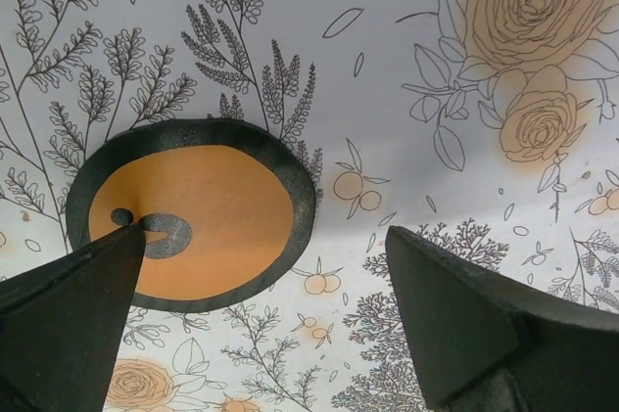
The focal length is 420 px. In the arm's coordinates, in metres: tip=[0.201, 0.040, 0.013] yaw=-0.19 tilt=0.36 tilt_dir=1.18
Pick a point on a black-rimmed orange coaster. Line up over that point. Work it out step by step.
Black-rimmed orange coaster: at (201, 179)
Going straight down, the gripper lands at: (261, 226)
Offset right in the image ≈ -0.020 m
Offset up in the image ≈ 0.021 m
Image right, in the arm's axes = (cos(yaw), sin(yaw)) = (cos(-0.19), sin(-0.19)) = (0.982, -0.189)
Image up, in the arm's axes = (-sin(yaw), cos(yaw)) = (0.189, 0.982)
Move = offset right × image right + offset up × image up = -0.020 × (0.982, -0.189) + 0.021 × (0.189, 0.982) = (-0.016, 0.024) m
Target = tip + move = (0.201, 0.040) + (-0.016, 0.024) = (0.185, 0.064) m
Distance to move = √((-0.016)² + 0.024²) = 0.029 m
Lined up to begin with (within 0.02 m)? 0.029 ≥ 0.02, so no
